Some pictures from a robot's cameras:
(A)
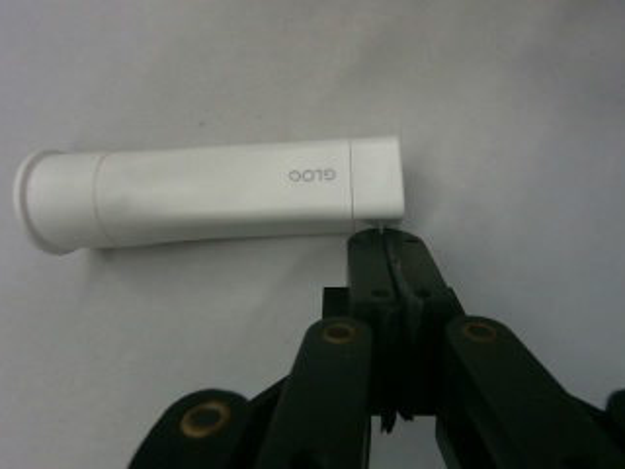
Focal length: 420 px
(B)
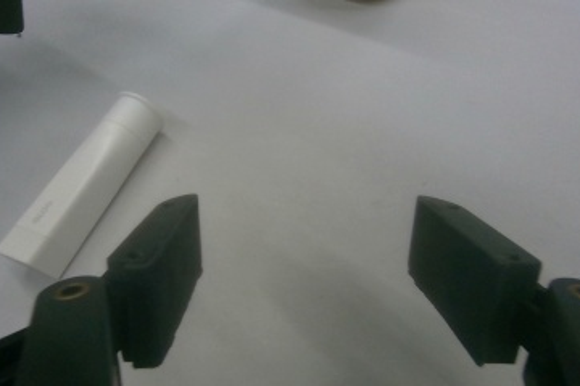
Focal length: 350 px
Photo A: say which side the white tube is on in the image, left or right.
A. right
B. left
B
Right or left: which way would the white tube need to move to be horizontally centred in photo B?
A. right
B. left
A
